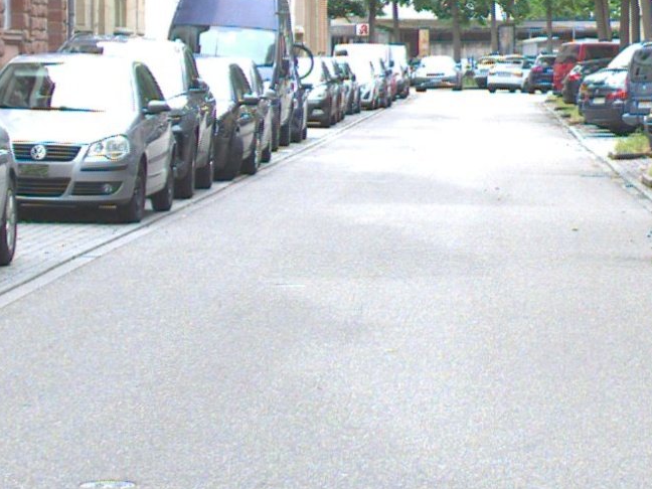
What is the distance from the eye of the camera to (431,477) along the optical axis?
1240 cm

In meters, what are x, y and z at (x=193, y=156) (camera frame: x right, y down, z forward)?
(-1.24, -0.82, 32.40)

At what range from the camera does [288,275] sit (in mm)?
23174

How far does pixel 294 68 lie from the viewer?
177ft

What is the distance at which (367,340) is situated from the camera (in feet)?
59.6

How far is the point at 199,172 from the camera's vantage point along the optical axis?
3317cm

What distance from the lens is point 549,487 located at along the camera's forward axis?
40.0ft

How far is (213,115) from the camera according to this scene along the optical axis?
35637 mm

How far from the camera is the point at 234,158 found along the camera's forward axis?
38503mm

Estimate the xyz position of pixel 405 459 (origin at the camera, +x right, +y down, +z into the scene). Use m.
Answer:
(0.30, 0.80, 13.03)

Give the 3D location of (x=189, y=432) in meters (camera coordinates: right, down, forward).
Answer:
(-0.54, 0.74, 13.77)

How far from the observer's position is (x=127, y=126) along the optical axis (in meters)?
30.2
